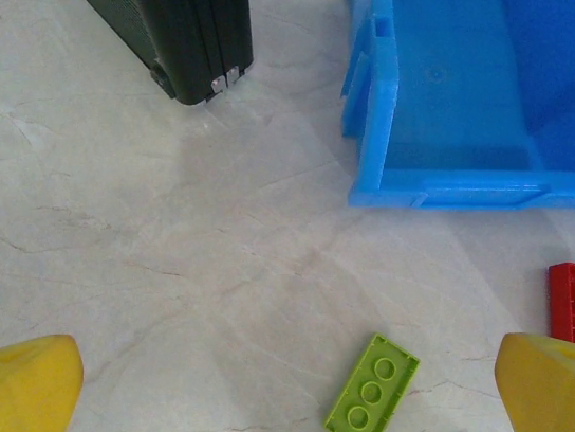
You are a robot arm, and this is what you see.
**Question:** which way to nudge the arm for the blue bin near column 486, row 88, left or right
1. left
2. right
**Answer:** 2. right

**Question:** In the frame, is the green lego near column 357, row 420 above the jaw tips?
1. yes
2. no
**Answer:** 2. no

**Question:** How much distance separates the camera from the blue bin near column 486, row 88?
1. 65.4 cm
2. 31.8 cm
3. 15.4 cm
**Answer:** 2. 31.8 cm

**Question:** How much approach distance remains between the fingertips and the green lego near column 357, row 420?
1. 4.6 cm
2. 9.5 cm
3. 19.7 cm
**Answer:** 2. 9.5 cm

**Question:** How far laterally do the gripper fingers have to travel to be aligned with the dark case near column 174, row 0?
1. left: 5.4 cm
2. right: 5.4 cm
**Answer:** 1. left: 5.4 cm

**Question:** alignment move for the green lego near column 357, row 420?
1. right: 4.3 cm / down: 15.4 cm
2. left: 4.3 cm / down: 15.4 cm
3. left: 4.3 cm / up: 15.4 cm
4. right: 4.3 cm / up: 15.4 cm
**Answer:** 1. right: 4.3 cm / down: 15.4 cm

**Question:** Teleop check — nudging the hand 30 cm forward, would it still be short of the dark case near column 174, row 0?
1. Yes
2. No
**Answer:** 2. No

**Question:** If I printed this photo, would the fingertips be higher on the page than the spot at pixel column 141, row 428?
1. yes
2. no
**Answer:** 1. yes

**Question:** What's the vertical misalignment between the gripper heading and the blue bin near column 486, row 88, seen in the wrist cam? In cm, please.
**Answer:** up: 1.1 cm

